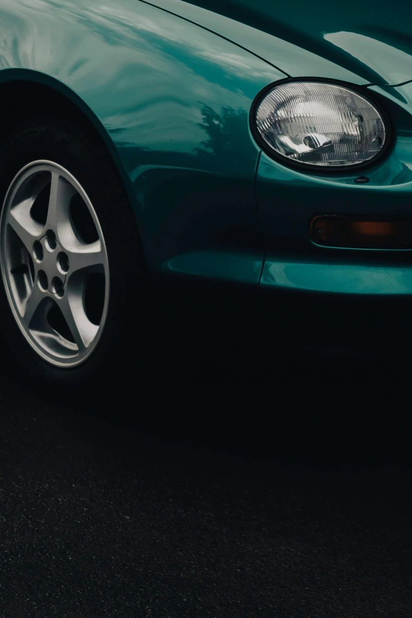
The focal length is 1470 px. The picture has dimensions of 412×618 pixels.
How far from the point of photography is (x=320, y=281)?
3071 millimetres

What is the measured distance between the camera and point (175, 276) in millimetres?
3256

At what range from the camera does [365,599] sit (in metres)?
2.75

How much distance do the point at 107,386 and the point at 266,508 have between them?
1.97 feet

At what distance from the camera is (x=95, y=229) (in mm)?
3517

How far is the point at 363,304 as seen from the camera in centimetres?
306

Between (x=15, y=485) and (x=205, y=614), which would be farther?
(x=15, y=485)

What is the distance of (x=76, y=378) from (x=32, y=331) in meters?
0.22

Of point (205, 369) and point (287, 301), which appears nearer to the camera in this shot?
point (287, 301)

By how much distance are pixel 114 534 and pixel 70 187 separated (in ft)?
2.93

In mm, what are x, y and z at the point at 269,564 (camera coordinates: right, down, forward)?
(124, 499, 2893)

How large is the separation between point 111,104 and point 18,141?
0.40 meters

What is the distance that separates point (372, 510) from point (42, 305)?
1.07 m

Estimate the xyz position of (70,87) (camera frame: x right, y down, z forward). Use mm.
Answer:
(-309, -507, 3360)

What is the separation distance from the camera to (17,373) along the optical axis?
3.88 metres

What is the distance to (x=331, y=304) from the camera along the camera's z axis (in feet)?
10.1

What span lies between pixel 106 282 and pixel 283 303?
0.50 metres

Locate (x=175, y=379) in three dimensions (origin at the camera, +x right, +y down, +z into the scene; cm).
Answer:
(-8, 18, 379)

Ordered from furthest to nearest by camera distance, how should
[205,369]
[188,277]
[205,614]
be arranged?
[205,369] > [188,277] > [205,614]

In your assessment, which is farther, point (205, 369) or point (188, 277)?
point (205, 369)

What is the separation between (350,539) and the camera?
2974mm

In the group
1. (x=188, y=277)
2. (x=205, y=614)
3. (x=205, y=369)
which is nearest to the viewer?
(x=205, y=614)

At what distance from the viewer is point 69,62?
3.38m
